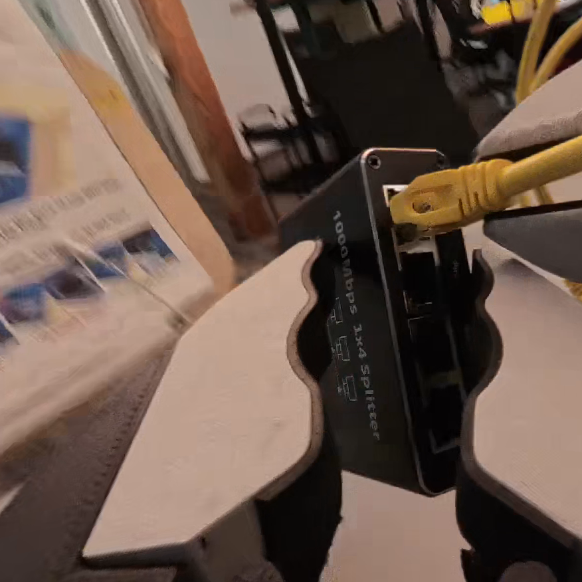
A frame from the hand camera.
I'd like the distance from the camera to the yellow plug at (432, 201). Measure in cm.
~11.5 cm
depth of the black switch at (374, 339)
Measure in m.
~0.130 m
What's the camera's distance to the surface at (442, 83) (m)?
~1.221 m
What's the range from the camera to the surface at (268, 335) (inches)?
~3.9 in
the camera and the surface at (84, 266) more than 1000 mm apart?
nope
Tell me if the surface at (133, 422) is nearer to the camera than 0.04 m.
nope
